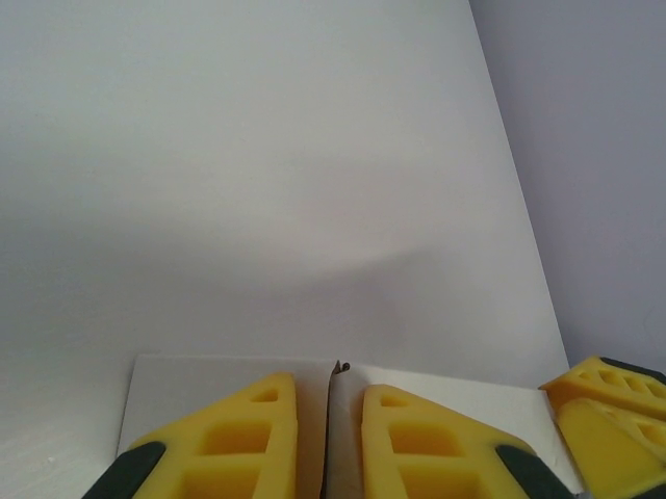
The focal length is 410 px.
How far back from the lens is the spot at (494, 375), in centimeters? 39.5 cm
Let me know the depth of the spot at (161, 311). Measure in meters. 0.168 m
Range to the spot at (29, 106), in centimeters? 14.7 cm
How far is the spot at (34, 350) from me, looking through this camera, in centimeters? 13.4 cm
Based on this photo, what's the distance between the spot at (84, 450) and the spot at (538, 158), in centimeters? 67.6 cm
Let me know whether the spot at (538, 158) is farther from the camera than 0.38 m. yes
